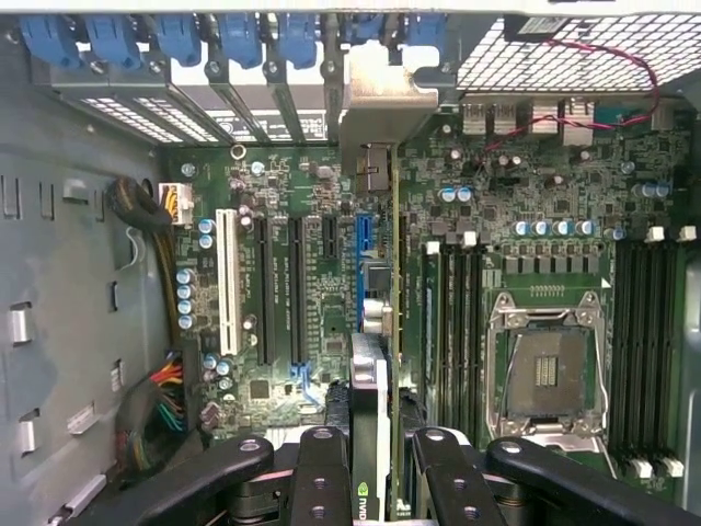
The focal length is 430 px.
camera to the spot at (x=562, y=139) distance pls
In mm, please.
236 mm
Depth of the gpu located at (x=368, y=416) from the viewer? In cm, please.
12.6 cm
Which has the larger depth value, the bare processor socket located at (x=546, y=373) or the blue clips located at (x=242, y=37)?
The bare processor socket
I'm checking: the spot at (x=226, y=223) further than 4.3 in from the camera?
Yes
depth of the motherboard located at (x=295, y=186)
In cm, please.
26.2 cm
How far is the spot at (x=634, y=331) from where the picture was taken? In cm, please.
27.1 cm
